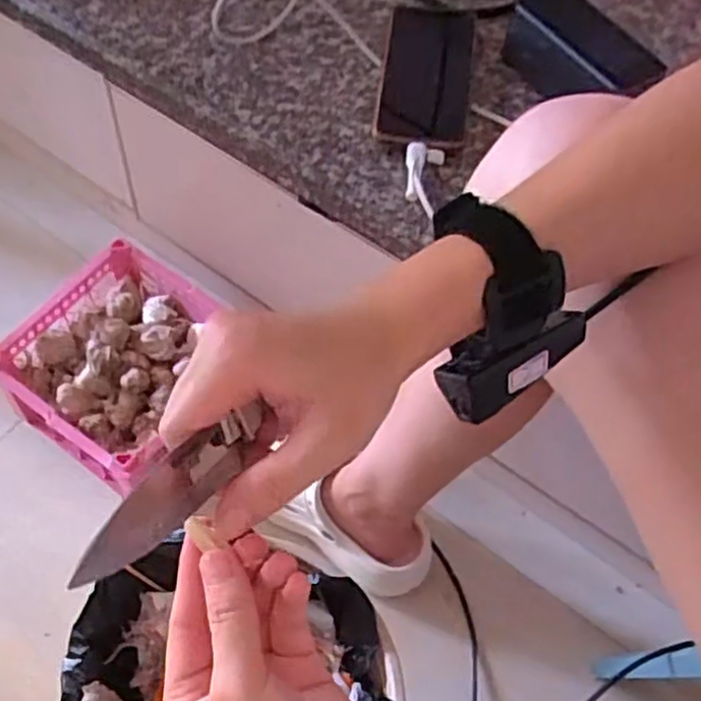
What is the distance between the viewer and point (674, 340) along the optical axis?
0.395m

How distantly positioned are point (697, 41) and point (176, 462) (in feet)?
2.372

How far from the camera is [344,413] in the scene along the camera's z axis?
0.282m

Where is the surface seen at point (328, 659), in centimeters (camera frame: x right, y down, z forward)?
(-1.7, 23.0, 50.4)

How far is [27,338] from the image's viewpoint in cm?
79.0

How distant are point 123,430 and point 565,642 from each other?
51.3 centimetres

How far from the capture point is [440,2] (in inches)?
31.47

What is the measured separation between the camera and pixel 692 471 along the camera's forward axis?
0.393 m

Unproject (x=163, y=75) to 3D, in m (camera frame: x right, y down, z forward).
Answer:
(-0.178, -0.241, 0.719)

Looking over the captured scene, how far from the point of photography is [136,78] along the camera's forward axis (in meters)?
0.721

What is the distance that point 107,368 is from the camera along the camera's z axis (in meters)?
0.778

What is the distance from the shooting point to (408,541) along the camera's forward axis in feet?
2.375

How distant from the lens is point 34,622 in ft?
2.323

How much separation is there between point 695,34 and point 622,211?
544 millimetres

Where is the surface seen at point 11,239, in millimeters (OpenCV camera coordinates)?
(-477, -146, 1013)

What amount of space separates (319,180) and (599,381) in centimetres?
32.8
